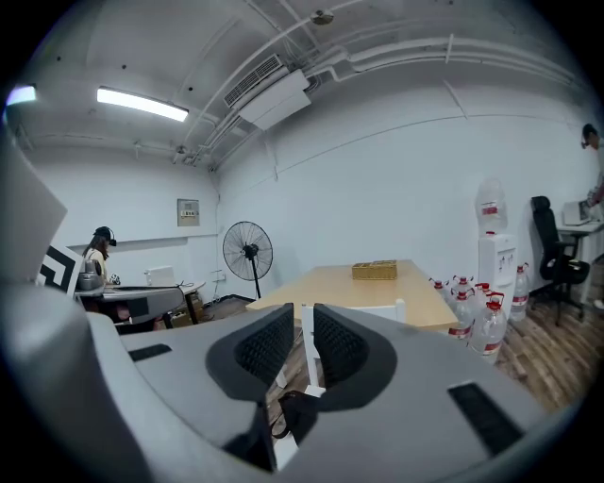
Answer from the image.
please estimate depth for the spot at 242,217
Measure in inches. 107.5 inches
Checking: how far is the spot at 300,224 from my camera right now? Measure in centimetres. 202.5 centimetres
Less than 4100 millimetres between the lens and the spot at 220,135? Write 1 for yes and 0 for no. 1
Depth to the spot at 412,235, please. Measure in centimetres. 129.4 centimetres
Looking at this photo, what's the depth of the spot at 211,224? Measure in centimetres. 308.5 centimetres
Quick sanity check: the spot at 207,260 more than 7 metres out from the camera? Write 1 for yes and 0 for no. 0
